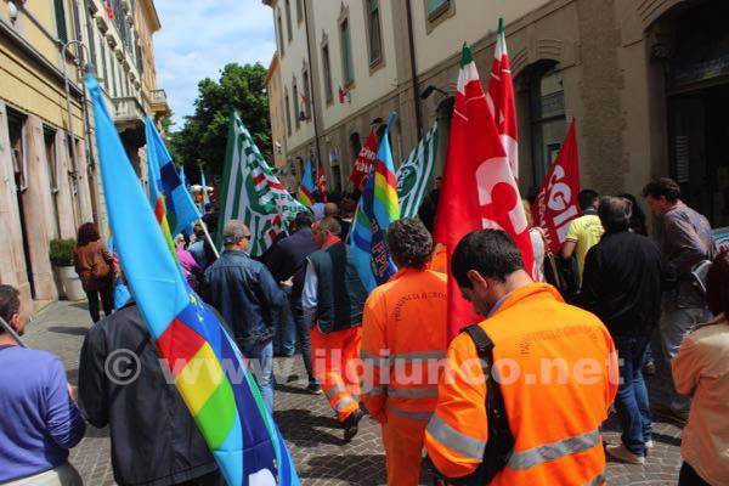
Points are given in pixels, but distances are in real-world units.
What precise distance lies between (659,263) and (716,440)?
193cm

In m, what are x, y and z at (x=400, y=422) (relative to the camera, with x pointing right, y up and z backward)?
(0.18, -0.90, -2.96)

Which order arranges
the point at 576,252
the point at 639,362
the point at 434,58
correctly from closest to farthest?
the point at 639,362, the point at 576,252, the point at 434,58

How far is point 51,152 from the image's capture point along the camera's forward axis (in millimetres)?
14188

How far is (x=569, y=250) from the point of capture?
558 cm

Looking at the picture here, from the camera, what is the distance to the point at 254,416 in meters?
2.41

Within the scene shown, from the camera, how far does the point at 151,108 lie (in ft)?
142

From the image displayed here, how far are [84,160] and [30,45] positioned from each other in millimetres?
5506

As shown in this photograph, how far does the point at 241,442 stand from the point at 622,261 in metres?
2.73

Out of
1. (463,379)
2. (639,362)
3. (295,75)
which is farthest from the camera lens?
(295,75)

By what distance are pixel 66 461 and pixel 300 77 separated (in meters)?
24.9

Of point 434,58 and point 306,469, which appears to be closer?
point 306,469

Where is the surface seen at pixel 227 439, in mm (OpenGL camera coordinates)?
(-516, -740, -2225)

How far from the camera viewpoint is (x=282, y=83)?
31.6m

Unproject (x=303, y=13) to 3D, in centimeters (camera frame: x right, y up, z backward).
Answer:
(-250, 934, -2405)

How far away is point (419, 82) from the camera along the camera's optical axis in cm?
1402

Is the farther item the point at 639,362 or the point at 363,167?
the point at 363,167

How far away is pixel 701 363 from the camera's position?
224 cm

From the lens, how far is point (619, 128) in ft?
26.1

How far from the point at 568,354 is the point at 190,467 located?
1691mm

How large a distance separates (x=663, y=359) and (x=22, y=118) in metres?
12.2

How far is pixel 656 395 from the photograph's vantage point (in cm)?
496

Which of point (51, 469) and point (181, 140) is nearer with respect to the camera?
point (51, 469)
